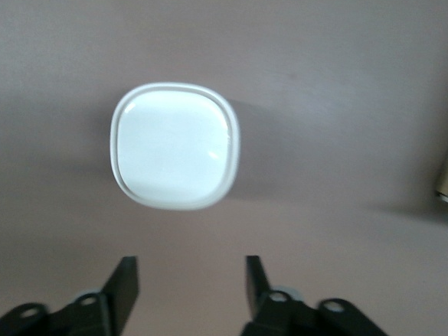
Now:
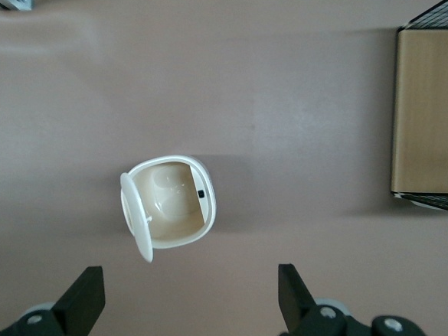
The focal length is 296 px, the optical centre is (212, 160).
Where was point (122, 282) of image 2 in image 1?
[92, 234]
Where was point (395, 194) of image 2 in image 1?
[443, 197]
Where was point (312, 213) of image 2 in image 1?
[336, 197]
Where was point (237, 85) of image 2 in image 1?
[287, 16]
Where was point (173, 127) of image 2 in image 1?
[192, 54]
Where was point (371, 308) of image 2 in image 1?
[371, 313]
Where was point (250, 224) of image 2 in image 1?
[260, 196]
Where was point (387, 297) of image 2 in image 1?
[392, 305]
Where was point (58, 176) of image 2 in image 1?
[30, 88]
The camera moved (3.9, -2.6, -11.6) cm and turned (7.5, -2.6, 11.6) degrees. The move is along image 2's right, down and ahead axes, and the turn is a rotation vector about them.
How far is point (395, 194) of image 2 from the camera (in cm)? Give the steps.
Same point in image 1: (443, 197)
Lens distortion: small
Corrected for the turn = (443, 197) rotated by (-7.5, 2.6, -11.6) degrees = (476, 187)
Parallax in x = 476 − 395 = 81 px
Pixels from centre = 476 − 212 = 264 px
Depth = (focal length × move right − pixels from centre × move ahead) ÷ parallax = (296 × 3.9 − 264 × (-11.6)) ÷ 81 = (1154.4 − (-3062.4)) ÷ 81 = 4216.8 ÷ 81 = 52.1 cm
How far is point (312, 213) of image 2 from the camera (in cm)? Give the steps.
Same point in image 1: (336, 197)
Lens distortion: small
Corrected for the turn = (336, 197) rotated by (-7.5, 2.6, -11.6) degrees = (364, 210)
Parallax in x = 364 − 312 = 52 px
Pixels from centre = 364 − 212 = 152 px
Depth = (focal length × move right − pixels from centre × move ahead) ÷ parallax = (296 × 3.9 − 152 × (-11.6)) ÷ 52 = (1154.4 − (-1763.2)) ÷ 52 = 2917.6 ÷ 52 = 56.1 cm
